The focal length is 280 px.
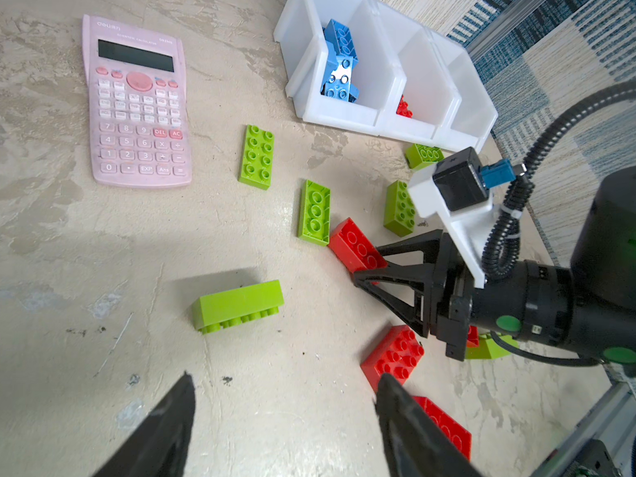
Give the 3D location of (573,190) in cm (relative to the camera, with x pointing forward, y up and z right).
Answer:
(62.8, 9.4, 51.6)

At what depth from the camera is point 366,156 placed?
1.289ft

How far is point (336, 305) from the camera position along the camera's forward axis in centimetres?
28.3

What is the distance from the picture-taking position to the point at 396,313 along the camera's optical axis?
0.282 metres

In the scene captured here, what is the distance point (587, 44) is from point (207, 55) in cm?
73.5

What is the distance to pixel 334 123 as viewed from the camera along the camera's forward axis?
0.330m

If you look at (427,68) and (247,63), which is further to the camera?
(427,68)

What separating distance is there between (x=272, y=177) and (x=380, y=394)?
0.775 ft

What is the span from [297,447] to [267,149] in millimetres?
253

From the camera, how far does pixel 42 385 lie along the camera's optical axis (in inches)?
5.81

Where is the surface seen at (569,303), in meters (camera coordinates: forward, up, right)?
(0.219, -0.042, 0.174)

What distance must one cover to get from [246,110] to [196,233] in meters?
0.154

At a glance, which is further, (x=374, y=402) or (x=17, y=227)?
(x=374, y=402)

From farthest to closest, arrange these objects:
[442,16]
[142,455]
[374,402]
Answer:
[442,16] > [374,402] > [142,455]

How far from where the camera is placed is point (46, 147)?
0.182 metres

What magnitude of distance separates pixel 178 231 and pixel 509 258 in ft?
0.834

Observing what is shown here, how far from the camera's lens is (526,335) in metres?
0.233

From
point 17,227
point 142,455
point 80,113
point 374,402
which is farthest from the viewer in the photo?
point 374,402

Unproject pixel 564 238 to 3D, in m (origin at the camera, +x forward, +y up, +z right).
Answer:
(0.644, 0.002, 0.509)

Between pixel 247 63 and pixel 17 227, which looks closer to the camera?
pixel 17 227

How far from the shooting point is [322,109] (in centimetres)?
31.3

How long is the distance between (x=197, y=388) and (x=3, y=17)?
0.322 meters

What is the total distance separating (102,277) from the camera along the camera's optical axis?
7.05 inches
